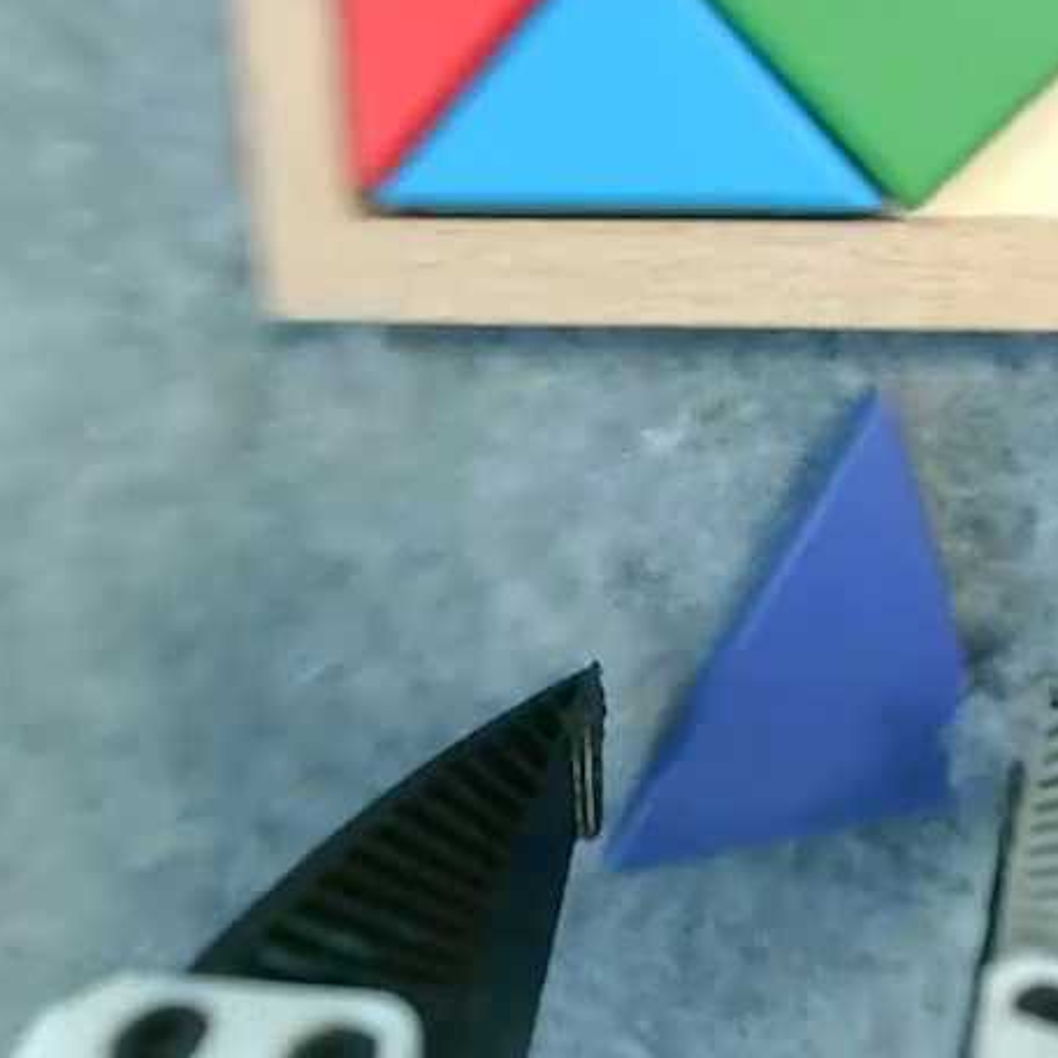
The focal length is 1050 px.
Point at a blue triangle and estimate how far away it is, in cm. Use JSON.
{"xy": [822, 708], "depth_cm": 12.2}
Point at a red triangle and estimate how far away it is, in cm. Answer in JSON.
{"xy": [423, 8], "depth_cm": 9.8}
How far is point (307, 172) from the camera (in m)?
0.106
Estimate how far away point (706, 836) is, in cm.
13.1
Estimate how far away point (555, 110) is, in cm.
9.9
